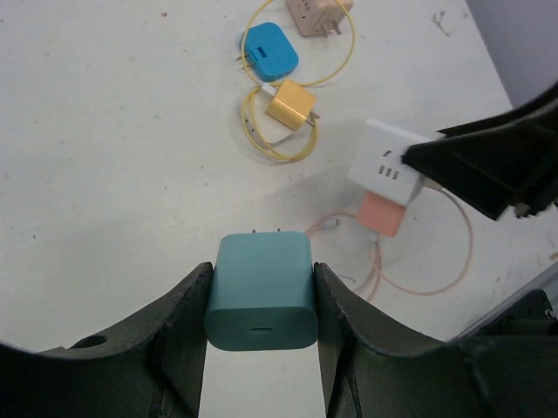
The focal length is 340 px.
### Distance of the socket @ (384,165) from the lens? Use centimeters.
The depth is 28.3cm.

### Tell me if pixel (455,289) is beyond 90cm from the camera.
no

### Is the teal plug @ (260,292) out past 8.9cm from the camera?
yes

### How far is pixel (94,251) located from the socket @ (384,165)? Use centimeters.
roughly 26.7cm

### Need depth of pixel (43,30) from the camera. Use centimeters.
Estimated at 32.7cm.

